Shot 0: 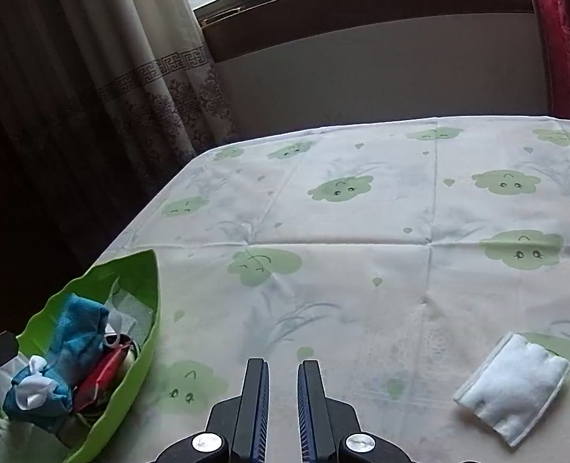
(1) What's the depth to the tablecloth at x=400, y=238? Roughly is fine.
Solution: 29 cm
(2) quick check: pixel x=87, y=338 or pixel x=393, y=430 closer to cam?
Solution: Pixel x=393, y=430
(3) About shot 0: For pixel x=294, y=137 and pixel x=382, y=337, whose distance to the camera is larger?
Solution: Pixel x=294, y=137
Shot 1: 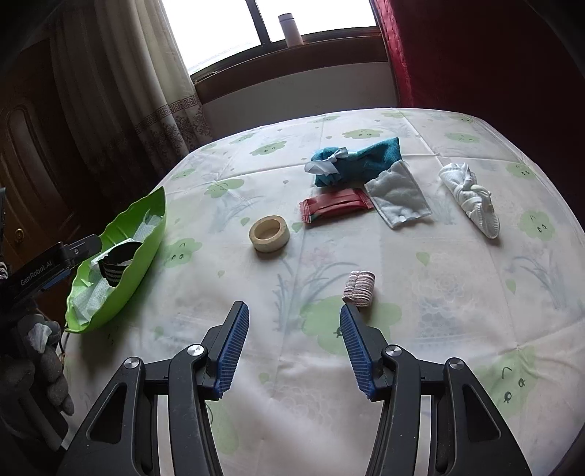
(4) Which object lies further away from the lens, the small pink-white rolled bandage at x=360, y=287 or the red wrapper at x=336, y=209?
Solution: The red wrapper
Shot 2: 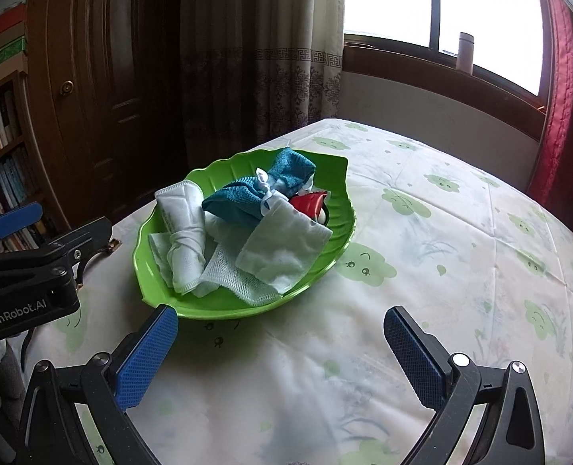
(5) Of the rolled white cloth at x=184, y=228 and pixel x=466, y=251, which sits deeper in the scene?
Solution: Pixel x=466, y=251
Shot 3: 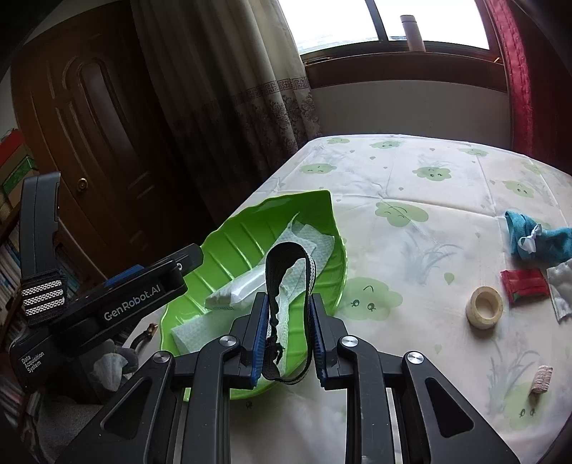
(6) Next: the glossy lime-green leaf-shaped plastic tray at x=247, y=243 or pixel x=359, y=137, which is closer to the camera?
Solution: The glossy lime-green leaf-shaped plastic tray at x=247, y=243
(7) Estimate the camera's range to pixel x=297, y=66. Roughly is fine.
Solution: 64 cm
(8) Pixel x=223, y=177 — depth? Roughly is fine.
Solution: 108 cm
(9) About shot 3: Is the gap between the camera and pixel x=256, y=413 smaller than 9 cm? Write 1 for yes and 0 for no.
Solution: 0
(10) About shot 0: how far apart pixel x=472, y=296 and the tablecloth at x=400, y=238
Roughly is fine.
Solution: 8 cm
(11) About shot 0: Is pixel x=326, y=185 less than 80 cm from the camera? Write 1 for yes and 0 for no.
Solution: 1
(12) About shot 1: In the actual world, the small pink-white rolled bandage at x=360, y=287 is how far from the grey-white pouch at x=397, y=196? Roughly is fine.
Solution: 10 cm
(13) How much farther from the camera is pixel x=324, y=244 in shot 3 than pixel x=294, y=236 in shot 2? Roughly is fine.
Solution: 6 cm
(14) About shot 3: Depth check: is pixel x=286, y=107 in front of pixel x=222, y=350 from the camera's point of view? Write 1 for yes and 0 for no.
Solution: 0
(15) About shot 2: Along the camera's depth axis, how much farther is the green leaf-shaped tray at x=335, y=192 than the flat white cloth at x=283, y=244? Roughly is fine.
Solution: 9 cm
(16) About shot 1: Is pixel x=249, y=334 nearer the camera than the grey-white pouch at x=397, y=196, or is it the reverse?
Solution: Pixel x=249, y=334
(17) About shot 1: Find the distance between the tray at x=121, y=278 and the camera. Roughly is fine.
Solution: 17 cm
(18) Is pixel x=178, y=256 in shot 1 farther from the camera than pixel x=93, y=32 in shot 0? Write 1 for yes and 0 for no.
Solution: 0
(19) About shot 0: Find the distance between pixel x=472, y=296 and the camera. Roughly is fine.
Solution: 22 cm
